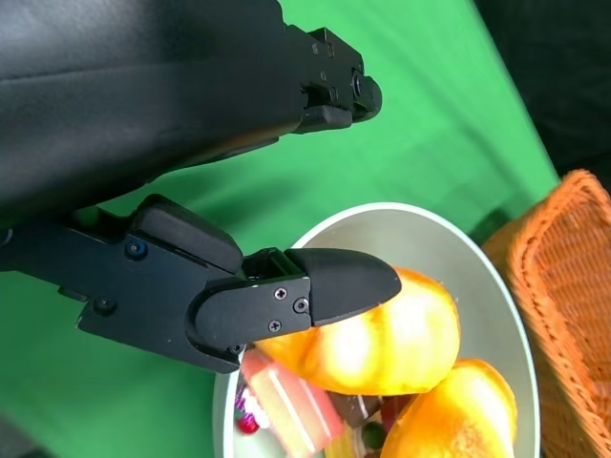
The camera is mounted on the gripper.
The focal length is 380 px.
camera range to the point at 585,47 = 624 millimetres
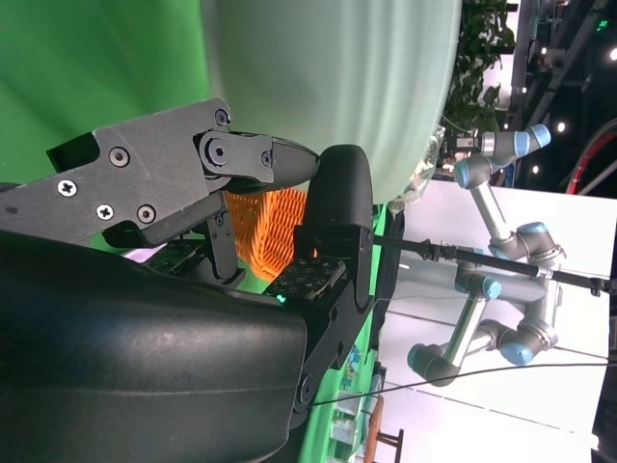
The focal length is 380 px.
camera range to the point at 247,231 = 369 millimetres
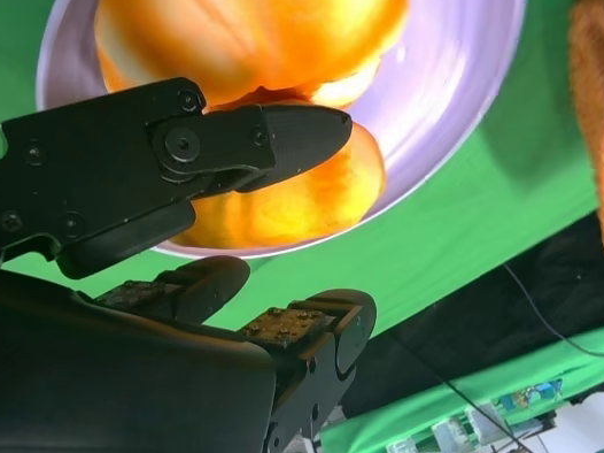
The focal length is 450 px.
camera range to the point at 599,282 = 645 millimetres
